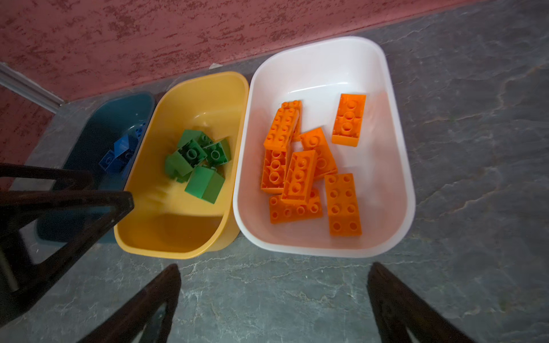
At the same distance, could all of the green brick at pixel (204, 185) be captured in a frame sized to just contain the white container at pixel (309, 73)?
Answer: yes
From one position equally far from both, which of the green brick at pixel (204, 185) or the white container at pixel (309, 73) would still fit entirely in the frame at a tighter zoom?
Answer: the green brick
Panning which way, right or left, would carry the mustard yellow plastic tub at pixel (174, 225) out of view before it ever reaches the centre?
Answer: right
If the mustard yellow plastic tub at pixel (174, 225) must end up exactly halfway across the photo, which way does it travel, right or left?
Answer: right
